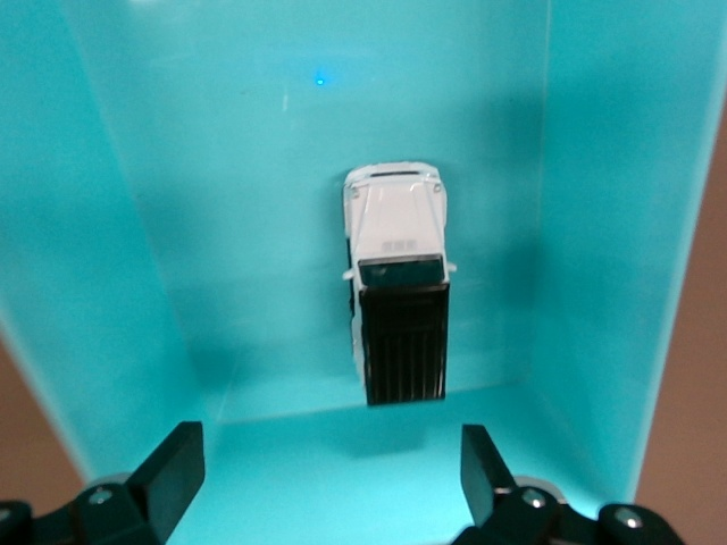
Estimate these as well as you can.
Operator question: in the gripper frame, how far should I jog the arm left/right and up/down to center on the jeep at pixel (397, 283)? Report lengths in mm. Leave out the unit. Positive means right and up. [26, 50]
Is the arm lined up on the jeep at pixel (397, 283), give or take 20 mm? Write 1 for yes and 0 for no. 0
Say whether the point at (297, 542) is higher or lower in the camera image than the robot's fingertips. lower
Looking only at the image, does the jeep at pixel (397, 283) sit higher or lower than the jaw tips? higher
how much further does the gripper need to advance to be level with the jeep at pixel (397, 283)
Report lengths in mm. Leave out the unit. 49
